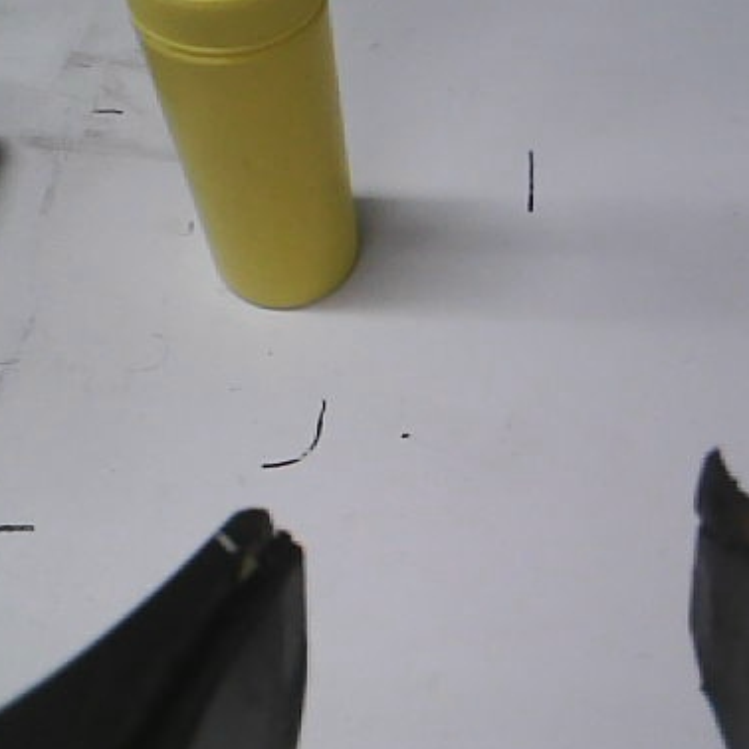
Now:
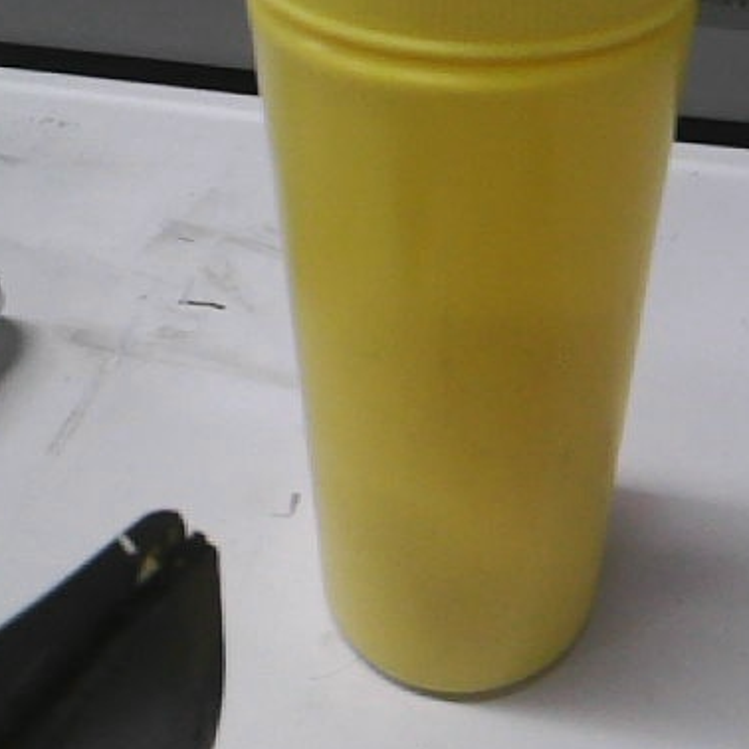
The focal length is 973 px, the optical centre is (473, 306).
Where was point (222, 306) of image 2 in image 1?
[121, 111]
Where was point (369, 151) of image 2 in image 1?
[197, 85]
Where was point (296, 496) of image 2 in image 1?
[191, 223]
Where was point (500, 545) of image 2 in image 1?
[293, 237]
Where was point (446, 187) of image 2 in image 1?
[232, 96]
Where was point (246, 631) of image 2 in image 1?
[179, 294]
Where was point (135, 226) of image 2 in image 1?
[47, 59]
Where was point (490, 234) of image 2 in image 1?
[254, 112]
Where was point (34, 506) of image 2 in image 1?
[44, 246]
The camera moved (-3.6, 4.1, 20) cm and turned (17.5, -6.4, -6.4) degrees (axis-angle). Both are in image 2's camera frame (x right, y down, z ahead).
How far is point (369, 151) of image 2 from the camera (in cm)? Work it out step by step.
In image 1: (197, 85)
Lens distortion: small
With the camera's turn undone = (197, 85) rotated by (-17.5, 6.4, 6.4) degrees = (326, 365)
Shift in y = 365 − 151 = 214 px
Pixels from centre = 365 − 306 = 59 px
Depth = (focal length × move down − pixels from centre × move ahead) / shift = (973 × 4.1 − 59 × 20) / 214 = (3989.3 − 1180) / 214 = 2809.3 / 214 = 13.1 cm
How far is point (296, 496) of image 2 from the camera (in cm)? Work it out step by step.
In image 1: (191, 223)
Lens distortion: small
With the camera's turn undone = (191, 223) rotated by (-17.5, 6.4, 6.4) degrees = (297, 497)
Shift in x = 297 − 296 = 1 px, too small to triangulate
Depth ≈ 24.6 cm
